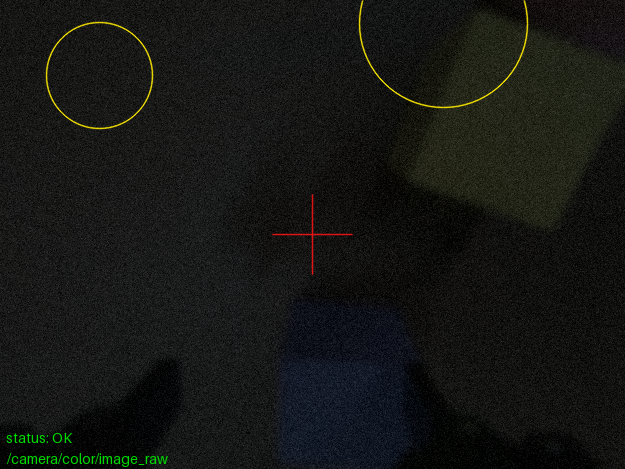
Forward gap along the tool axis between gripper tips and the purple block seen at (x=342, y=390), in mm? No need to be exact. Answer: about 6 mm
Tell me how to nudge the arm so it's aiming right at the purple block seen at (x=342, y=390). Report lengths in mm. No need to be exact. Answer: right by 22 mm, then down by 7 mm
